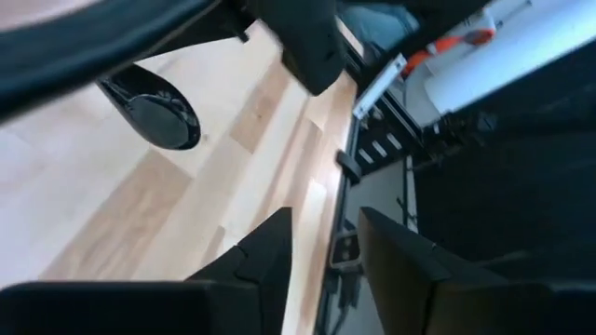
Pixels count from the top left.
Question: Distance to the point at (437, 174) exceeds distance to the point at (181, 191) by how much? Use metres. Leave out the unit.
Answer: 2.380

Question: So how far away from us is the point at (128, 207) in this picture? Use metres. Leave out the unit.
Answer: 0.240

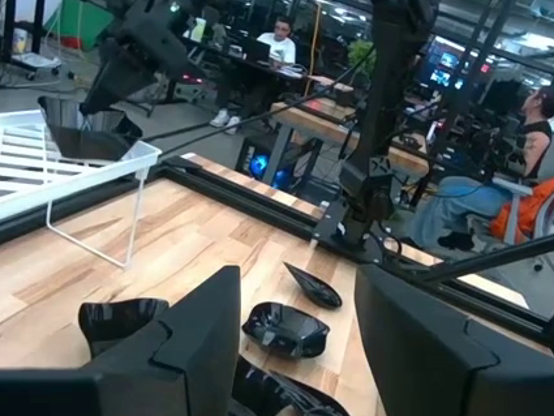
Question: Distance to the point at (217, 65) exceeds distance to the point at (439, 123) by how much? Use metres. Leave out the unit.
Answer: 1.867

Question: So how far away from us is the point at (428, 412) in this picture? Use metres. Leave out the unit.
Answer: 0.071

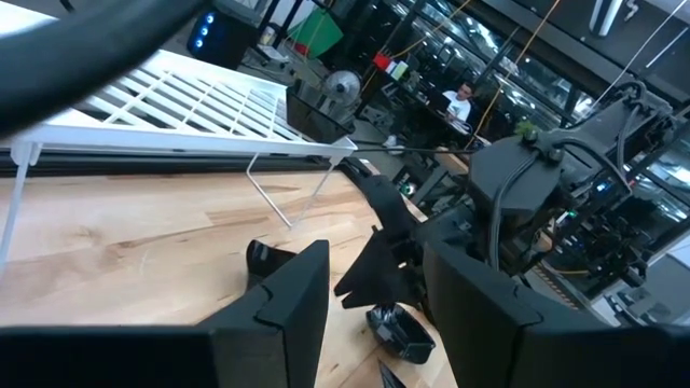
Question: Distance to the point at (675, 185) exceeds distance to the point at (123, 305) by how much? Use metres. Leave out the unit.
Answer: 2.676

Question: So how far away from us is the point at (659, 303) in this picture? Use metres. Leave out the unit.
Answer: 2.717

